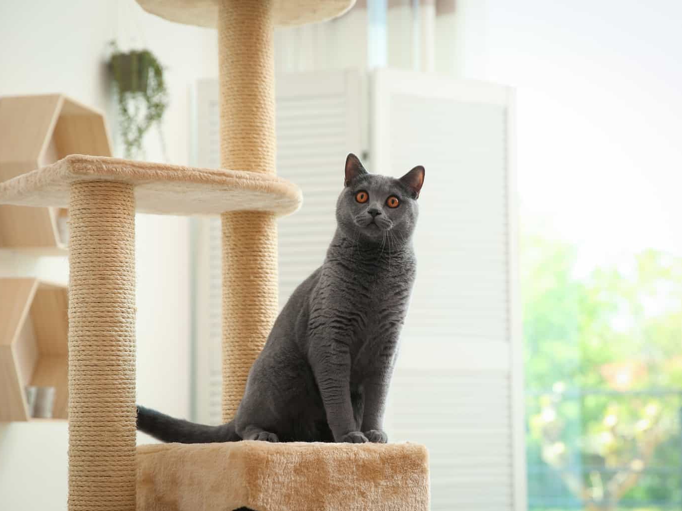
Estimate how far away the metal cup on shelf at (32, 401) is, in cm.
182.5
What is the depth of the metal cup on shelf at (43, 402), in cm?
185.2
